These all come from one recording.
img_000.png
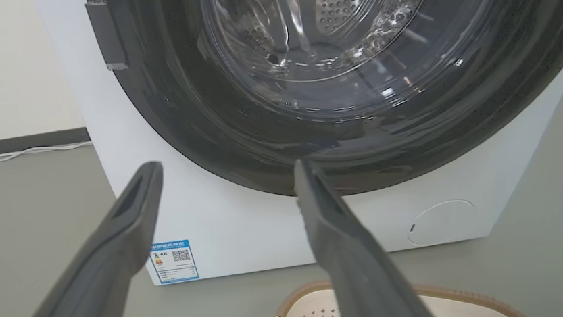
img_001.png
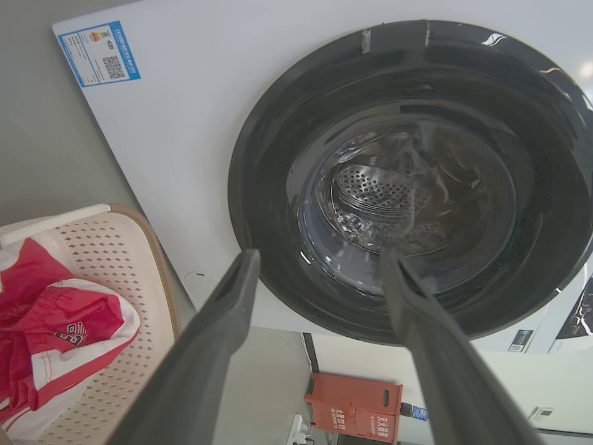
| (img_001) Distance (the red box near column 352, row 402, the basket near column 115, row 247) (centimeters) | 179.1 |
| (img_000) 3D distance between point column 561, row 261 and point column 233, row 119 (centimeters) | 65.1 |
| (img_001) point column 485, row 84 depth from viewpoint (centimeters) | 29.2 |
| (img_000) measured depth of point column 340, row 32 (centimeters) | 38.9 |
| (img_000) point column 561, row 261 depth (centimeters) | 64.4 |
